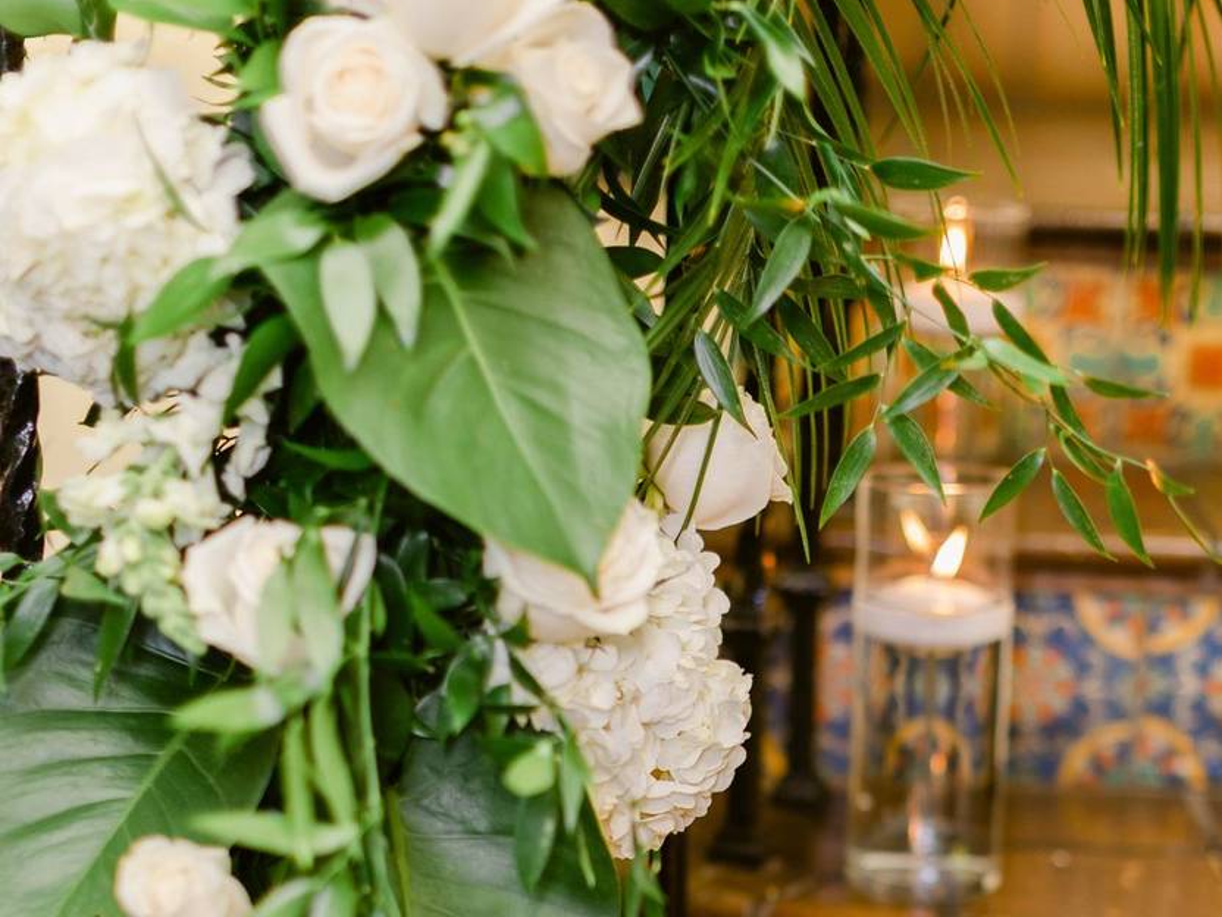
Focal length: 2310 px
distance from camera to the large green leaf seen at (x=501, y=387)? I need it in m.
Approx. 0.777 m
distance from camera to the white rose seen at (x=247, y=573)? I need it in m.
Approx. 0.764 m
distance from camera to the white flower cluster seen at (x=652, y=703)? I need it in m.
Approx. 0.863 m
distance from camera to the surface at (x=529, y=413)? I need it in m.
Approx. 0.776 m
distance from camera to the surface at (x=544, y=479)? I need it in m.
Approx. 0.763 m
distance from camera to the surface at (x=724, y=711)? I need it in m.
Approx. 0.900 m
